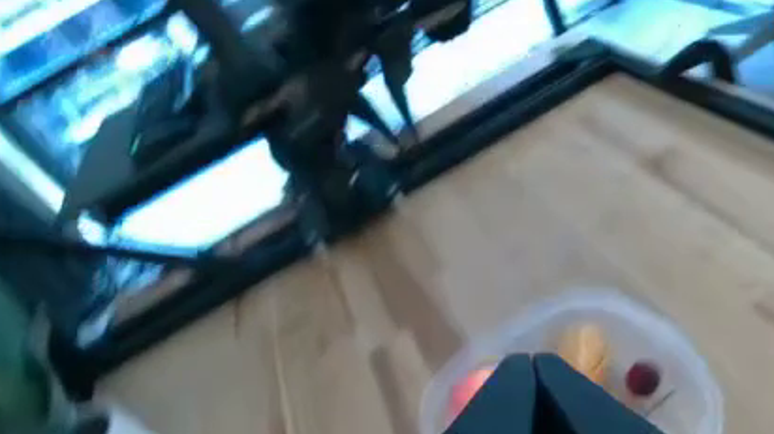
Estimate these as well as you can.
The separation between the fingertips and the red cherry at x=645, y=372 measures 30.8 cm.
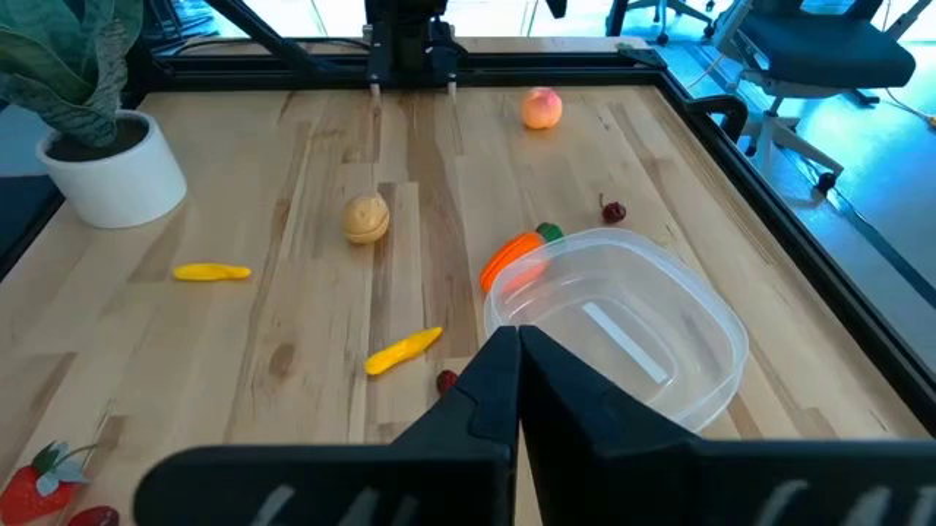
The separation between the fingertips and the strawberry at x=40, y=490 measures 33.0 cm.
